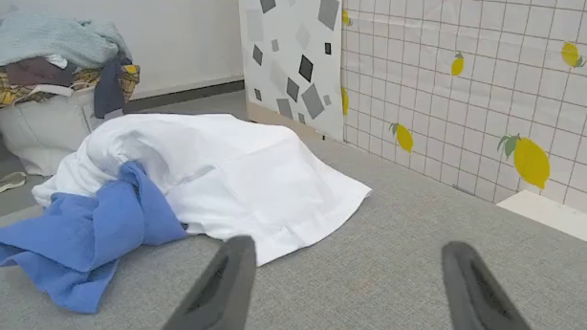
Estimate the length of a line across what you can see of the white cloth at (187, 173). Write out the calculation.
Real span ~ 22.6 cm
Opposite edges: (82, 144), (348, 217)
Span in the image = sqrt((348 - 82)**2 + (217 - 144)**2) = 276 px
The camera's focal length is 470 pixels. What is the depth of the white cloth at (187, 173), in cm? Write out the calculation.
Depth = focal length * real span / span in the image = 470 * 22.6 / 276 = 38.5 cm
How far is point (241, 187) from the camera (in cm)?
38.4
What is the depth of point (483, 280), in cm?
9.3
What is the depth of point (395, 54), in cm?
110.3
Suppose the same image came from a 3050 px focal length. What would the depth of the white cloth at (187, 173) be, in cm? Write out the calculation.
Depth = focal length * real span / span in the image = 3050 * 22.6 / 276 = 249.7 cm
